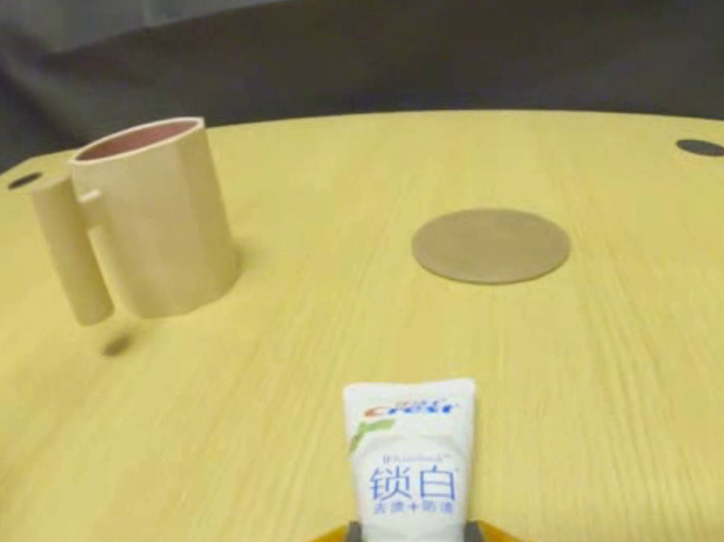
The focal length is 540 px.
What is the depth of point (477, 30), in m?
0.567
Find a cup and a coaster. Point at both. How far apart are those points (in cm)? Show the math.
Cup: pixel (129, 202), depth: about 22.0 cm
Coaster: pixel (477, 244), depth: about 31.1 cm
Offset across the image: about 16.9 cm
Depth offset = 31.1 - 22.0 = 9.1 cm
Straight-line distance = sqrt(offset across the image^2 + depth offset^2) = sqrt(16.9^2 + 9.1^2) = 19.2 cm
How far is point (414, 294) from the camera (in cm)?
27.2
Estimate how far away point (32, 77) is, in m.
0.610
